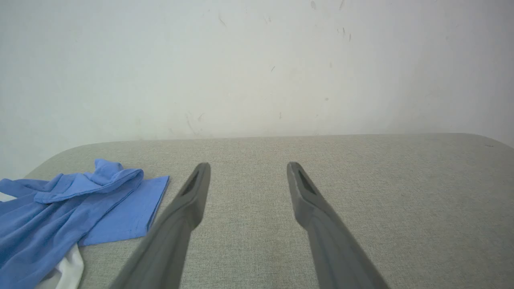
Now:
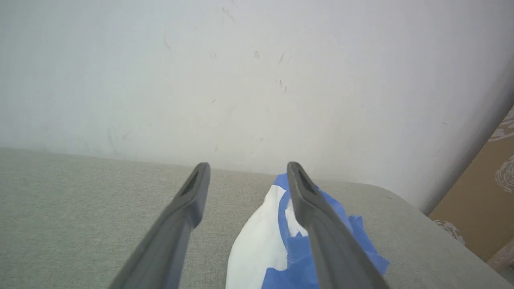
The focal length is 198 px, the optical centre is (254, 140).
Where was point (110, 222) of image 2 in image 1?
[213, 189]
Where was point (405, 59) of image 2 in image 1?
out of view
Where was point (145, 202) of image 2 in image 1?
[235, 171]
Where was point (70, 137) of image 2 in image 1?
[157, 125]
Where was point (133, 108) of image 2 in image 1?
[201, 91]
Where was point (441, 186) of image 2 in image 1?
out of view
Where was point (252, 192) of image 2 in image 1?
[329, 154]
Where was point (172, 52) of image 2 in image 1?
[226, 28]
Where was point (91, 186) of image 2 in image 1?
[189, 162]
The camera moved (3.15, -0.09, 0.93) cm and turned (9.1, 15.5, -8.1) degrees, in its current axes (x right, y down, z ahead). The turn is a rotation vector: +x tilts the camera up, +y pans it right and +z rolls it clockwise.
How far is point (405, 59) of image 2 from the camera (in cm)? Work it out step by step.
Match in image 1: out of view, so can't triangulate
Depth by eye ≈ 54.7 cm
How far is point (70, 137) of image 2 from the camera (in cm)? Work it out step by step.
Match in image 1: (157, 125)
Lens distortion: too large to triangulate
Depth by eye ≈ 46.6 cm
